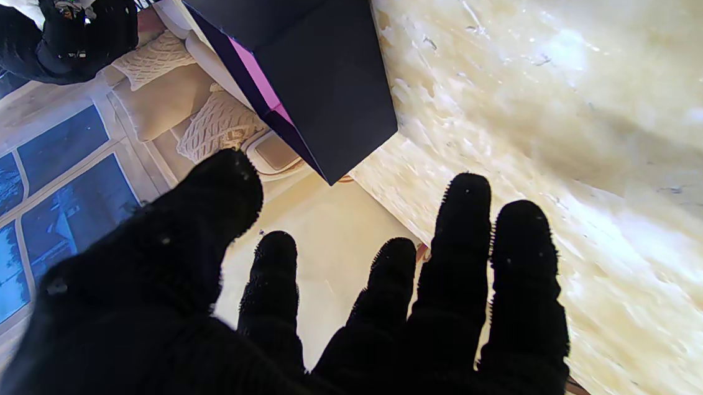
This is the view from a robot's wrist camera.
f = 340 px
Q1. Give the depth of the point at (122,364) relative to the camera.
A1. Estimated at 4.9 cm.

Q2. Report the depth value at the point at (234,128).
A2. Roughly 65.8 cm from the viewpoint.

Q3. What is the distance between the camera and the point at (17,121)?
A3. Its depth is about 86.1 cm.

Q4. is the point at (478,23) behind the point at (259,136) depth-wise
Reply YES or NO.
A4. NO

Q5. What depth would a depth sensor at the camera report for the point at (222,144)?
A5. 64.3 cm or so.

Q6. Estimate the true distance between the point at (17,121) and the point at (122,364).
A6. My estimate is 122.1 cm.

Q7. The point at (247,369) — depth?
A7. I'd estimate 5.5 cm.

